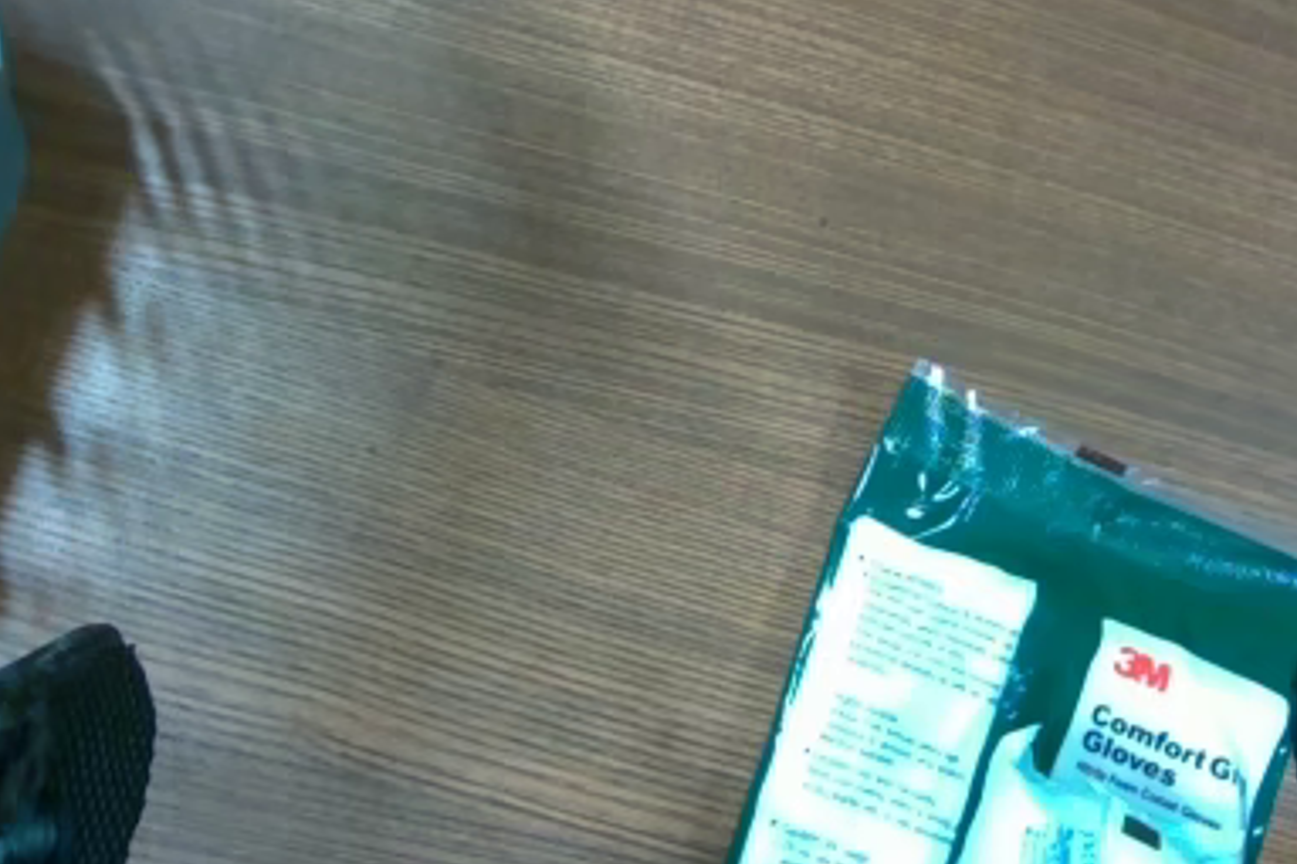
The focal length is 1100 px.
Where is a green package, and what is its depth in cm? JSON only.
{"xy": [1034, 723], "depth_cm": 28.3}
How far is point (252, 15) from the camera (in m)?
0.32
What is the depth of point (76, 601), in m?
0.27
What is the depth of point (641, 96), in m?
0.33
